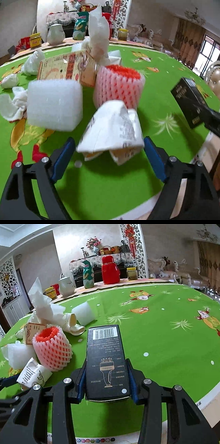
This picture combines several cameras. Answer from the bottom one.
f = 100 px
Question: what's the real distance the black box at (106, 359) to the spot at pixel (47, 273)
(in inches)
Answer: It comes to 156.8 inches.

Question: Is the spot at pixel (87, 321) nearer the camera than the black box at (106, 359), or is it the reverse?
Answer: The black box at (106, 359) is nearer the lens.

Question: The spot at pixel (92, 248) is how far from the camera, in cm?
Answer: 195.9 centimetres from the camera.

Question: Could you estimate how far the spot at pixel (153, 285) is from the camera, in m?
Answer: It's 0.579 metres away.

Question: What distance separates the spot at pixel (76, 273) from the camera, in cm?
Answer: It's 203.2 centimetres away.

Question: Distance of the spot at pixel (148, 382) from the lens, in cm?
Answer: 7.4 centimetres or so.

